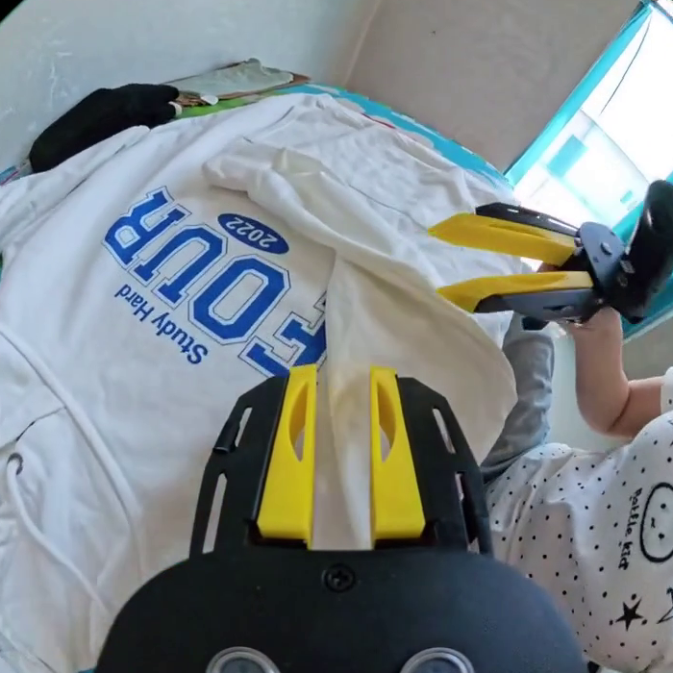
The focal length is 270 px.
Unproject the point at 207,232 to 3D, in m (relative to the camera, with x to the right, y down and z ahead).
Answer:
(-0.130, -0.106, 0.247)

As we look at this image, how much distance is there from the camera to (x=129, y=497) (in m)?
0.128

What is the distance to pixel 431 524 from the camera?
0.181ft

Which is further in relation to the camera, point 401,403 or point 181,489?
point 181,489

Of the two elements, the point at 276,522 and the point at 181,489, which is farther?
the point at 181,489

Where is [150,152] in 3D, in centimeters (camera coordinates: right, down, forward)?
(-25.7, -26.0, 27.8)

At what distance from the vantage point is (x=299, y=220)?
26.7 cm

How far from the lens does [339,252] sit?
10.04 inches

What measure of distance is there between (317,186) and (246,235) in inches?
4.44

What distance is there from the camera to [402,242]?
0.272m

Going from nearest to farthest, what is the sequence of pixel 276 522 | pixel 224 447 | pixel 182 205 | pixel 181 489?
pixel 276 522
pixel 224 447
pixel 181 489
pixel 182 205

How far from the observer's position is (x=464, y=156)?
53.3 centimetres

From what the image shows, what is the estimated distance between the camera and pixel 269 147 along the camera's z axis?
325 millimetres

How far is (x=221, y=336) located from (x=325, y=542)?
0.172 m

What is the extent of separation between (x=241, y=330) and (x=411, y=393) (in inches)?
6.03

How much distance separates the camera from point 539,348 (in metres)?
0.391

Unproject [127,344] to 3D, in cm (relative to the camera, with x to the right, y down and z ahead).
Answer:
(-16.7, 0.3, 18.0)

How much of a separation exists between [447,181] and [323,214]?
246 millimetres

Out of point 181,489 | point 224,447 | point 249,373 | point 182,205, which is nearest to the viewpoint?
point 224,447

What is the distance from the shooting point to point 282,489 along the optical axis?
2.59 inches

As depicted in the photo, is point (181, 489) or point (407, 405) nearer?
point (407, 405)

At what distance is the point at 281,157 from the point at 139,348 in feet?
0.962

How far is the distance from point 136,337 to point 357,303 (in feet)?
0.615
